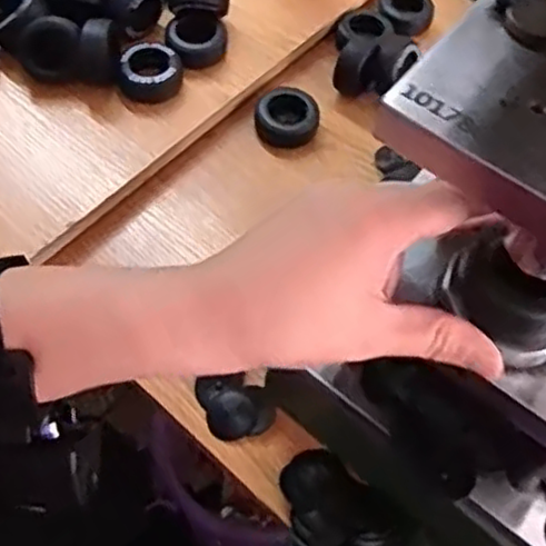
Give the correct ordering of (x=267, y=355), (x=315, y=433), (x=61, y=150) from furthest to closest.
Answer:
(x=61, y=150) > (x=315, y=433) > (x=267, y=355)

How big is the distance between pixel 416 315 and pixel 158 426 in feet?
2.726

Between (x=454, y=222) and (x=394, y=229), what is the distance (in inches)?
1.04

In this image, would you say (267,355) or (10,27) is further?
(10,27)

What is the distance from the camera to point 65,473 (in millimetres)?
332

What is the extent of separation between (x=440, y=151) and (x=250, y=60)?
360 millimetres

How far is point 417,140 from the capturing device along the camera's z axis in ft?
0.833

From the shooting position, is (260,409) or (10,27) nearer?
(260,409)

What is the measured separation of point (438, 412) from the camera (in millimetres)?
402

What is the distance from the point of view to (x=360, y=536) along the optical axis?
1.460 feet

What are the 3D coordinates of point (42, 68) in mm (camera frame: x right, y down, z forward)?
(-171, -152, 540)

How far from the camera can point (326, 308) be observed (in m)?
0.295

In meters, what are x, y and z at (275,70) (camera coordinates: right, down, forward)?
(0.002, -0.163, 0.582)

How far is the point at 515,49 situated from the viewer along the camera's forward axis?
0.270 m

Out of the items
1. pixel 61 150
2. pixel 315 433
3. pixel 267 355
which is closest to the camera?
pixel 267 355

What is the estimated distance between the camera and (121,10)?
55.2cm

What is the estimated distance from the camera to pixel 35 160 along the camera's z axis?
0.526 meters

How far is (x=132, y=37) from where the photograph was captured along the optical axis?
56.7cm

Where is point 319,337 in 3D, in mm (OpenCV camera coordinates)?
(18, 23, 300)

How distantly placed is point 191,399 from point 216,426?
21 millimetres

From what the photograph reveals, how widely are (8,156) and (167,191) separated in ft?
0.382

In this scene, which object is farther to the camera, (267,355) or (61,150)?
(61,150)

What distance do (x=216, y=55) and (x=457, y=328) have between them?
33.5cm
